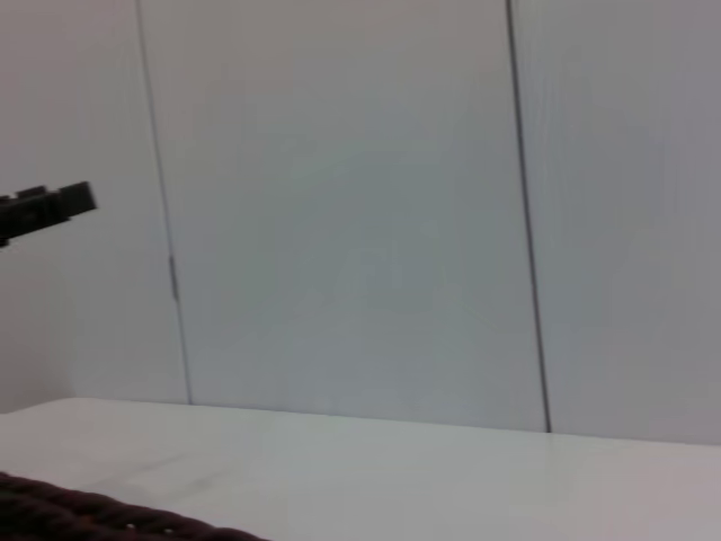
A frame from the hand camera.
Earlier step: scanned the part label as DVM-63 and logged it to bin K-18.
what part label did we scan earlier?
DVM-63

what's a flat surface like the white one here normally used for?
It's normally used for putting things down on or working on.

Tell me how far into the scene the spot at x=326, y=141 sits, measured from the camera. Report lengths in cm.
64.1 centimeters

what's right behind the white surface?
pale upright panels

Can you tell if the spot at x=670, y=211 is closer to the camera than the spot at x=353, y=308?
yep

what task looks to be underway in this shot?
No clear task is visible, just a mostly empty white surface in front of pale panels.

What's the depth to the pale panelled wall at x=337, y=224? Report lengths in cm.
65.7 centimeters

